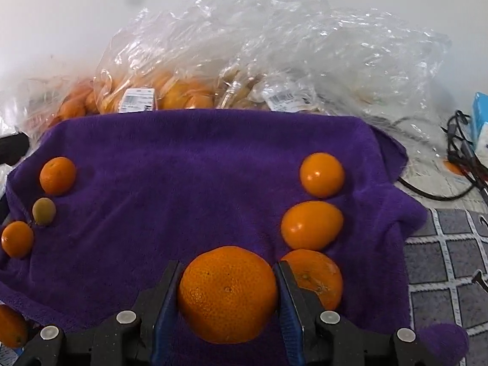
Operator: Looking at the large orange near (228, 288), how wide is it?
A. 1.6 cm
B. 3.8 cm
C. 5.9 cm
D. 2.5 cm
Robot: B.
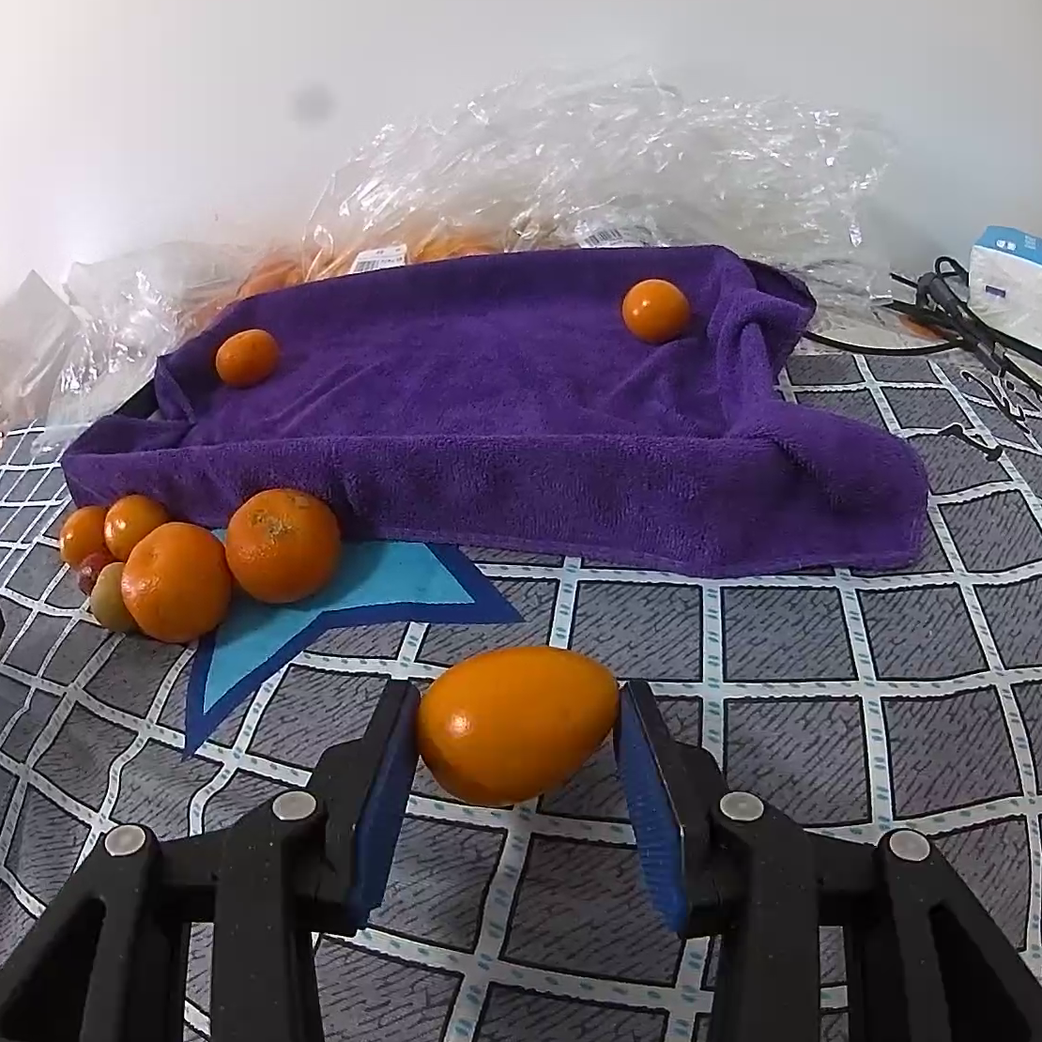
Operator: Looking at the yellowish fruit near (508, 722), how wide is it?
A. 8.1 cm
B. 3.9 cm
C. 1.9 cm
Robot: B.
